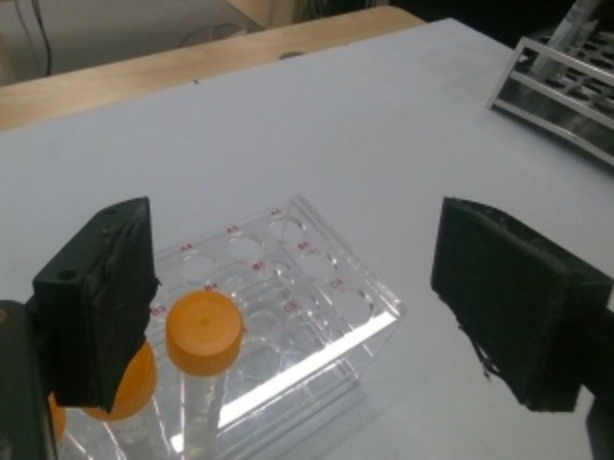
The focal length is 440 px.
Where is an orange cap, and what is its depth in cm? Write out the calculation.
Location: (205, 329)
Endpoints: (204, 291), (204, 375)
Size in pixels = 375 - 291 = 84 px
Actual size ≈ 2.2 cm
Depth = focal length × actual size / size in pixels = 440 × 2.2 / 84 = 11.5 cm
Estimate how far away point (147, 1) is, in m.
2.21
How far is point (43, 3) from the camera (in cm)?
209.1
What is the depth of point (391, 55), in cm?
50.3
